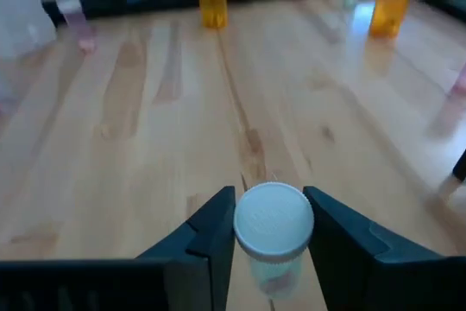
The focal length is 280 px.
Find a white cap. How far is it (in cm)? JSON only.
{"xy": [273, 212], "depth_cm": 8.7}
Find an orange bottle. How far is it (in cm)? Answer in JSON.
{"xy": [382, 26], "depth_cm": 38.2}
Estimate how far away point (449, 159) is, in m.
0.23
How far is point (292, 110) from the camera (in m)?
0.28
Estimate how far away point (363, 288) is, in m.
0.06
